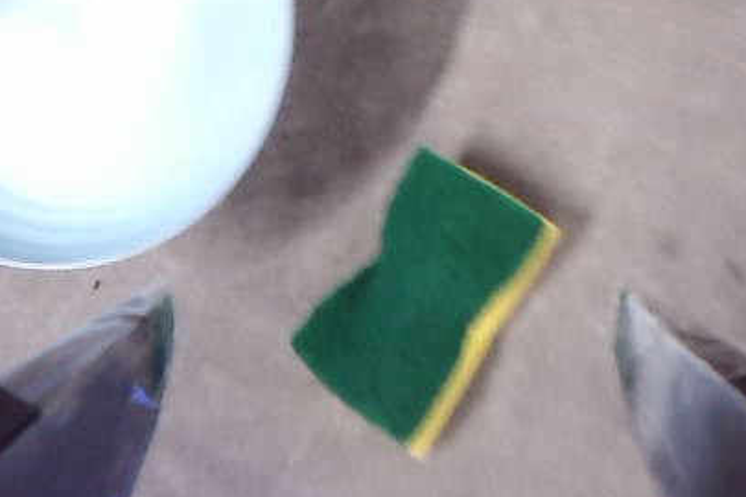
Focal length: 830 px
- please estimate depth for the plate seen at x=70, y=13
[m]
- Approximately 0.318 metres.
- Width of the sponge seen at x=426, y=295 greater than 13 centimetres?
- No.
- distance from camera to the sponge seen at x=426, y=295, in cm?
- Approximately 31.3 centimetres.
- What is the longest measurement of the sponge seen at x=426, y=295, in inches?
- Approximately 3.9 inches.
